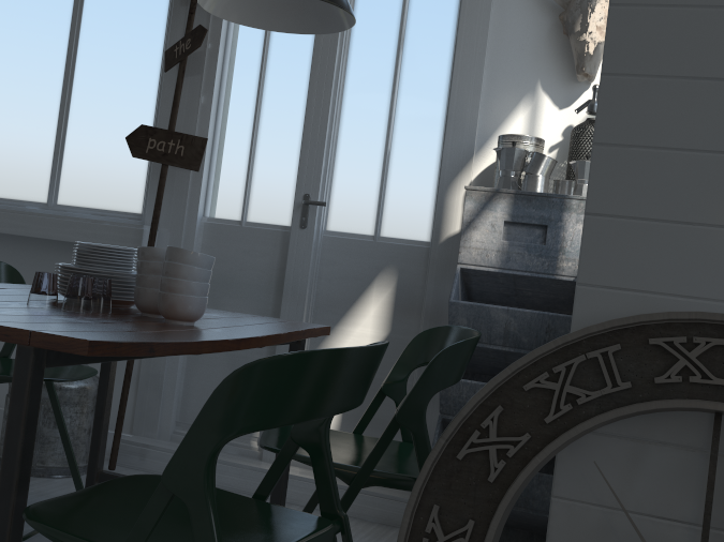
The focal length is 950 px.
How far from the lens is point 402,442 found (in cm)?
327

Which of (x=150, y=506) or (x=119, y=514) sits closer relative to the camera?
(x=150, y=506)

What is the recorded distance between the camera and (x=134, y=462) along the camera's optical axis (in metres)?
4.75

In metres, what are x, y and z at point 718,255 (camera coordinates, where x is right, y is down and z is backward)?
(0.71, -0.03, -1.93)

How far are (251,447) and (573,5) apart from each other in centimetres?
261

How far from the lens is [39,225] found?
498 centimetres

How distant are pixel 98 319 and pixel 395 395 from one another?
118cm

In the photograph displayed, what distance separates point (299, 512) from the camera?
7.14ft

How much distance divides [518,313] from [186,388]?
2.01 meters

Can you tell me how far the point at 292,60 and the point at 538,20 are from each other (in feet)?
4.11

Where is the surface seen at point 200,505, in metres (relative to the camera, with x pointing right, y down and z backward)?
(-0.28, 0.40, -1.62)

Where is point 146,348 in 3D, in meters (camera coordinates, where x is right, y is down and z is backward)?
(-0.47, 0.17, -2.05)

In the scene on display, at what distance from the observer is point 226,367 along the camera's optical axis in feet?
15.9

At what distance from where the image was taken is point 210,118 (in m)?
4.89

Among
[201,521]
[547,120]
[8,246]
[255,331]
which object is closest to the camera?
[201,521]

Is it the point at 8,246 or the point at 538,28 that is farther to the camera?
the point at 8,246

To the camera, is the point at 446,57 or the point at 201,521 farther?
the point at 446,57

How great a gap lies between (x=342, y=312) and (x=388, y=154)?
806 mm

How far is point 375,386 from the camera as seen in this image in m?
4.62

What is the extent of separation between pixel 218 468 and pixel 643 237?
3.11 meters

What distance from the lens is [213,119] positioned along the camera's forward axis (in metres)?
4.93

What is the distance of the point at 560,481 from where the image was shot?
6.58 ft

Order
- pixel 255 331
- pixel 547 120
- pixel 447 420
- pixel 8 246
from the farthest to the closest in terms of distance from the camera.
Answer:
pixel 8 246
pixel 547 120
pixel 447 420
pixel 255 331
